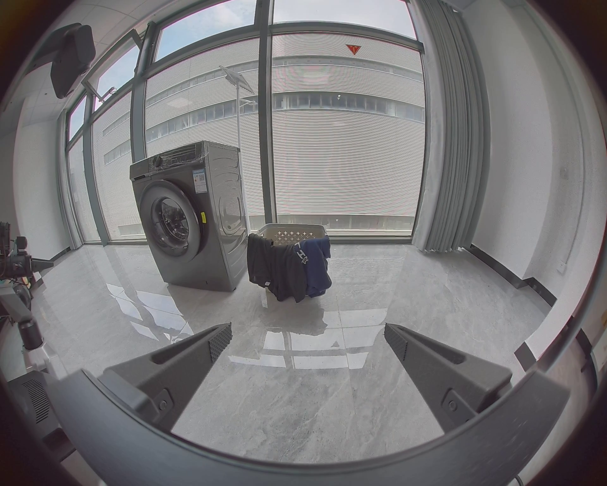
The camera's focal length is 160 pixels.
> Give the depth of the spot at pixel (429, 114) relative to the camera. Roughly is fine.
103 cm
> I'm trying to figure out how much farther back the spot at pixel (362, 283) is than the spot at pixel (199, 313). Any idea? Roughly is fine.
24 cm
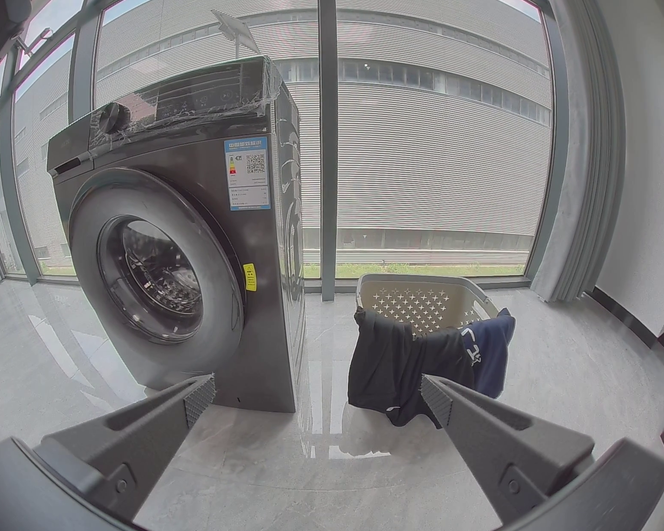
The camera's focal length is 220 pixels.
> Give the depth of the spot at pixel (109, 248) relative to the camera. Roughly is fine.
36 cm
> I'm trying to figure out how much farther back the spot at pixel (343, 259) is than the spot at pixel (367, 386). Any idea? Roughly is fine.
78 cm
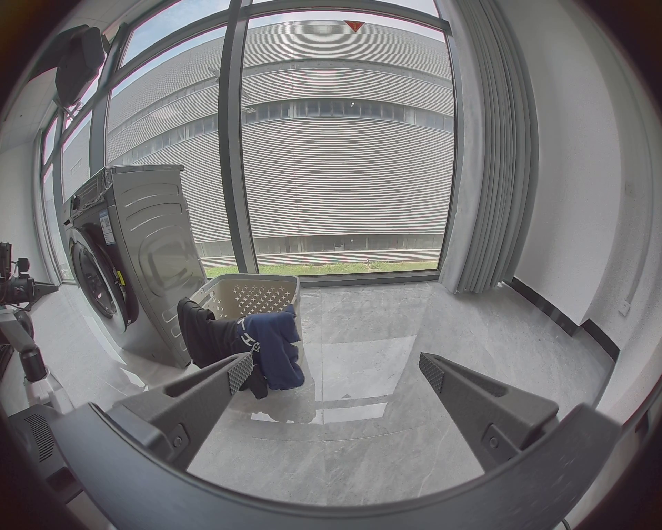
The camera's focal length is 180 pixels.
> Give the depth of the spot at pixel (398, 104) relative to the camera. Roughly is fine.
85 cm
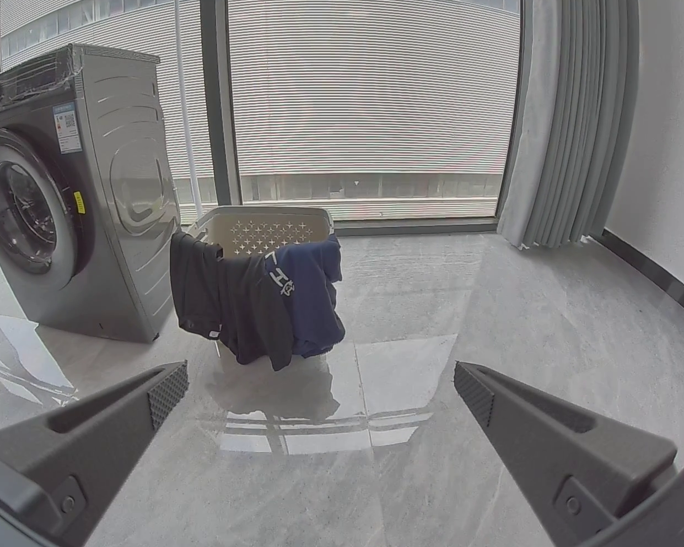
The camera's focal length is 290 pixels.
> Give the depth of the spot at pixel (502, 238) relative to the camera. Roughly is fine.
146 cm
